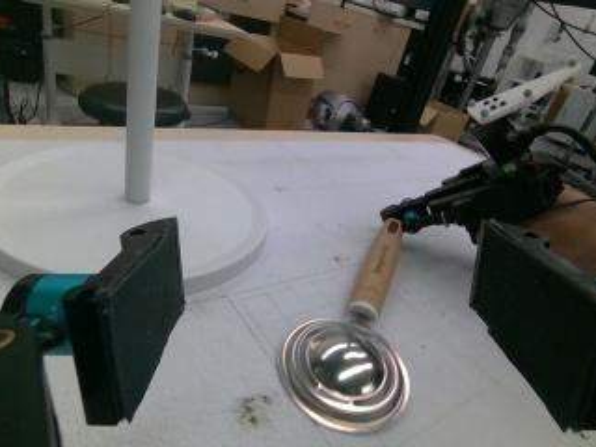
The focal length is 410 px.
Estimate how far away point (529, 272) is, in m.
0.08
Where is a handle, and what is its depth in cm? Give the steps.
Location: (375, 278)
Opposite edges: (364, 264), (392, 274)
Span in pixels = sqrt((392 - 364)**2 + (274 - 264)**2) = 30 px
True span ~ 2.1 cm
Depth = focal length * true span / span in pixels = 410 * 2.1 / 30 = 28.7 cm
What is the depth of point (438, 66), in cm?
147.4
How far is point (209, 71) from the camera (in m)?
2.67
